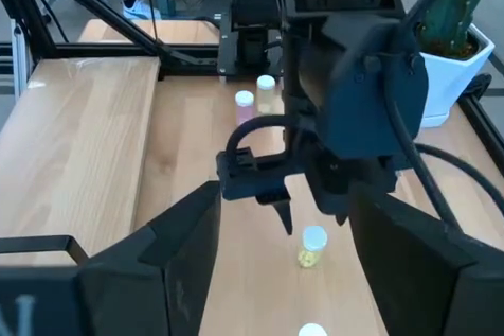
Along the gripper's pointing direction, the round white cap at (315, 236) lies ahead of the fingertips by 20.7 centimetres.
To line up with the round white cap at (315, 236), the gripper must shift right.
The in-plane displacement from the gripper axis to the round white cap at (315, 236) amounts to 5.4 centimetres to the right and 16.4 centimetres down.
